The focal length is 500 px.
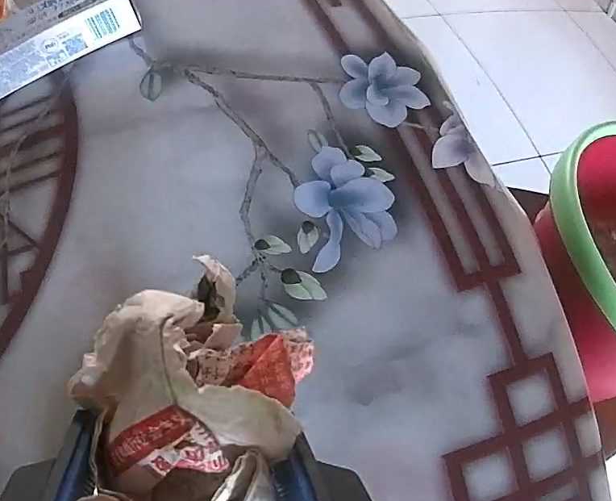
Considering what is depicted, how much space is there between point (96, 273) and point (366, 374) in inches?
5.92

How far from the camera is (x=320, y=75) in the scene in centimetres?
31.1

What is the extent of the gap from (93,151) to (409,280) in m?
0.202

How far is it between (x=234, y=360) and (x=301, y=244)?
0.470ft

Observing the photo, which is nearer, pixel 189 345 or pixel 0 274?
pixel 189 345

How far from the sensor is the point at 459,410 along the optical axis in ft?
0.722

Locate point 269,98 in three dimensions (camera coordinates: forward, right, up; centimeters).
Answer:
(30.1, -2.1, 9.5)

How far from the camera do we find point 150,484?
3.80 inches

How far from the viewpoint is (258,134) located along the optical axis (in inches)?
11.35

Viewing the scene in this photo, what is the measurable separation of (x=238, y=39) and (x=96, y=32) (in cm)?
10.3

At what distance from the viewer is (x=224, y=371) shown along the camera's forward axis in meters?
0.114

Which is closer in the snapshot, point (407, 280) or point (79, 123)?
point (407, 280)

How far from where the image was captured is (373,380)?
0.226 m

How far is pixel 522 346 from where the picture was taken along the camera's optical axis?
23.4 cm

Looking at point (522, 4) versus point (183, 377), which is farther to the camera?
point (522, 4)

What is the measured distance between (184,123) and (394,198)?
5.28 inches

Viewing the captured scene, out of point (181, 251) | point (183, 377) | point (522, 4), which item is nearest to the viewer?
point (183, 377)

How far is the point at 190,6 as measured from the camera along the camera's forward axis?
349 millimetres

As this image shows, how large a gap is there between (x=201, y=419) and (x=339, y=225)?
17.4cm

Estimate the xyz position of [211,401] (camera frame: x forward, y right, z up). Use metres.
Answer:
(0.100, -0.020, -0.032)

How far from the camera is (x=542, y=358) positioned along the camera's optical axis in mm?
231

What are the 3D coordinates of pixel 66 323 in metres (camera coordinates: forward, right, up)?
(0.235, -0.126, -0.037)

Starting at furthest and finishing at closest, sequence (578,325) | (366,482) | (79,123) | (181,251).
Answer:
(578,325)
(79,123)
(181,251)
(366,482)
